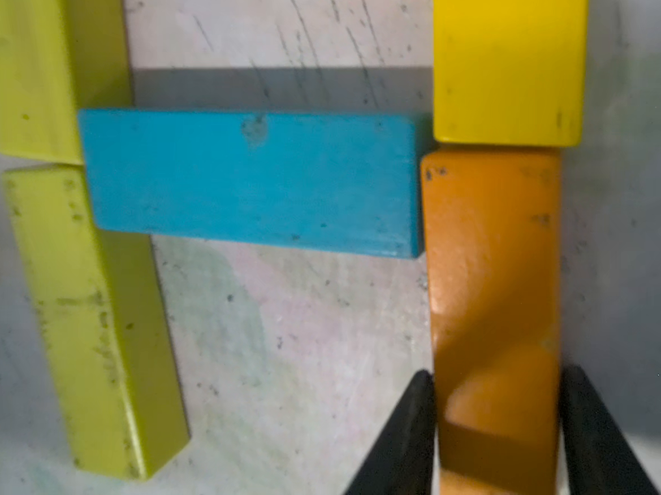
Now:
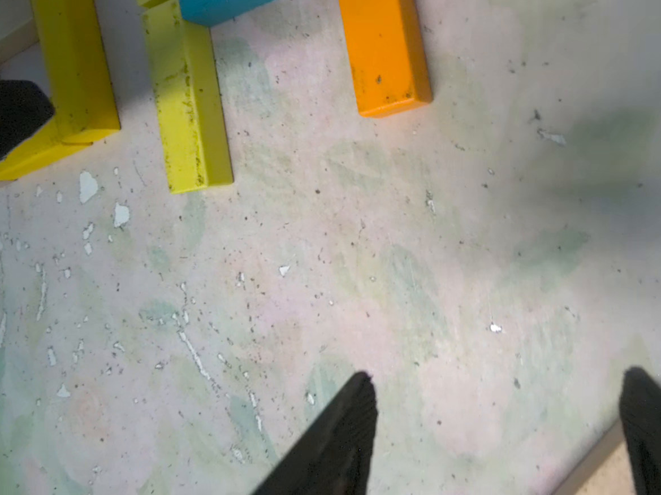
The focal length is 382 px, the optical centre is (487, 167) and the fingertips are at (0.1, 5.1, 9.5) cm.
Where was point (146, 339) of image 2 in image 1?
out of view
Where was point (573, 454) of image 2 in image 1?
out of view
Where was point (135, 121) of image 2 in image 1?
[6, 289]
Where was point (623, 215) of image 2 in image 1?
out of view
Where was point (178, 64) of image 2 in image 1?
[84, 286]
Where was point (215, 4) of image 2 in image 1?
[168, 231]
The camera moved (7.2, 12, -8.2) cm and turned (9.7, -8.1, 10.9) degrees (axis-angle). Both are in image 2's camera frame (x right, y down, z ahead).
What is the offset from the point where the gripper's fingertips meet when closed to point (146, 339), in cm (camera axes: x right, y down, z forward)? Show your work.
Same point in image 1: out of view, so can't triangulate
Estimated depth: about 23.7 cm
Right of the camera: about -21.3 cm
Down from the camera: about 10.0 cm
From the fingertips = (right, down, depth) - fingertips = (-21.3, 10.0, 23.7) - (0.1, 5.1, 9.5) = (-21.4, 4.9, 14.2) cm
Is that point where the fingertips would close? no
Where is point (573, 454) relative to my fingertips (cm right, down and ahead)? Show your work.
Same point in image 1: out of view, so can't triangulate
Estimated depth: about 15.5 cm
Right of the camera: about 3.5 cm
Down from the camera: about 10.9 cm
From the fingertips = (right, down, depth) - fingertips = (3.5, 10.9, 15.5) - (0.1, 5.1, 9.5) = (3.4, 5.8, 6.0) cm
Is that point where the fingertips would close? no
